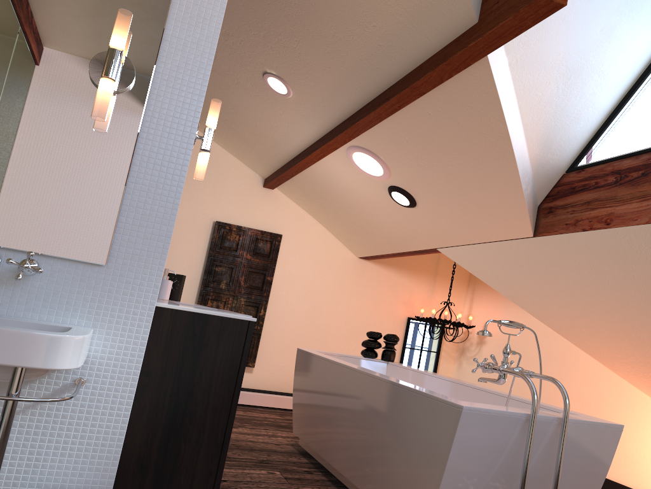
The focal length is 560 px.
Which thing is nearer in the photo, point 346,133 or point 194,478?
point 194,478

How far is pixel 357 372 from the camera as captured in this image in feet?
9.94

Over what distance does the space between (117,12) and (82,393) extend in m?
1.13

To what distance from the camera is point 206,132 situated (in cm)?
223

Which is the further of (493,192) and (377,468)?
(493,192)

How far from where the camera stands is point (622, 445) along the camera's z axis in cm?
400

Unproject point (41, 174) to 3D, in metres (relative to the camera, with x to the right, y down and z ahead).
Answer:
(-0.82, -0.26, 1.62)

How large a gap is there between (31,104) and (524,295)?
2995 mm

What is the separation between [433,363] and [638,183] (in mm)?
3620

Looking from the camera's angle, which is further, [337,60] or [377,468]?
[337,60]

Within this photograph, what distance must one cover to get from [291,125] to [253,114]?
381mm

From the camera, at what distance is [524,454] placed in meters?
2.17

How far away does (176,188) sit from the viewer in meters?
1.76

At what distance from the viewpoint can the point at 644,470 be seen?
3.81 meters

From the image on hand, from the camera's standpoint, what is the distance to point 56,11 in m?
1.67

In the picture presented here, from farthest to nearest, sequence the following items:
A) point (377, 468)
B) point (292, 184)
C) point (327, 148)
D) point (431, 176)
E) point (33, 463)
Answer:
point (292, 184), point (327, 148), point (431, 176), point (377, 468), point (33, 463)

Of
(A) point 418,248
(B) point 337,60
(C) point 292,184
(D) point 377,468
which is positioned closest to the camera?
(D) point 377,468

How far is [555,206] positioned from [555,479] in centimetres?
157

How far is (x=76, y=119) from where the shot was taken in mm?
1662

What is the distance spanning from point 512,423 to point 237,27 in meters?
2.59

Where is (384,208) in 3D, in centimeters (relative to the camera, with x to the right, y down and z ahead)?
(45, -45, 433)

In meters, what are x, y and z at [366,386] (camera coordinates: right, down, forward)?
(0.21, 0.61, 2.90)

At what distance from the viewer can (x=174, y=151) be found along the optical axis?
1.77m
